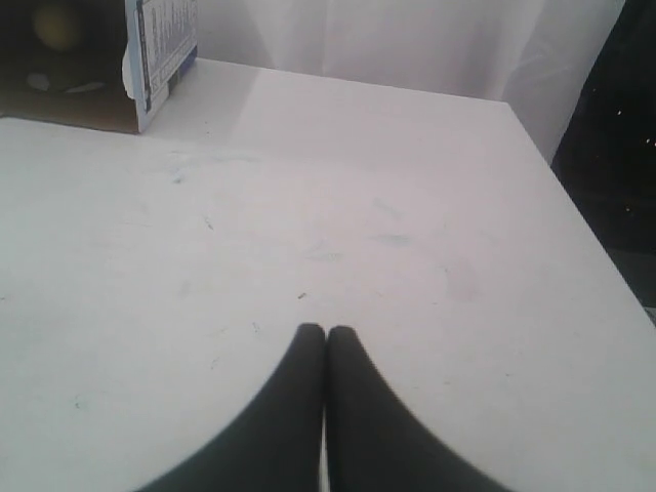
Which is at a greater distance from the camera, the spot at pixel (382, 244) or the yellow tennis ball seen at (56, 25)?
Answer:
Looks like the yellow tennis ball seen at (56, 25).
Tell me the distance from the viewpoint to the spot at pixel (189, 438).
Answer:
Maybe 255mm.
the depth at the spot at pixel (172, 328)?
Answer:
The spot at pixel (172, 328) sits about 311mm away.
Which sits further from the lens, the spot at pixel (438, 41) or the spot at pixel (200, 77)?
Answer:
My answer is the spot at pixel (438, 41).
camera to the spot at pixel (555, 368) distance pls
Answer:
The camera is 318mm from the spot at pixel (555, 368).
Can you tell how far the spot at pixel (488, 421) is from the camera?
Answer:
281mm from the camera.
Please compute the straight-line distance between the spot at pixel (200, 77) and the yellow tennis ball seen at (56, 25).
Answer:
Somewhere around 168mm.
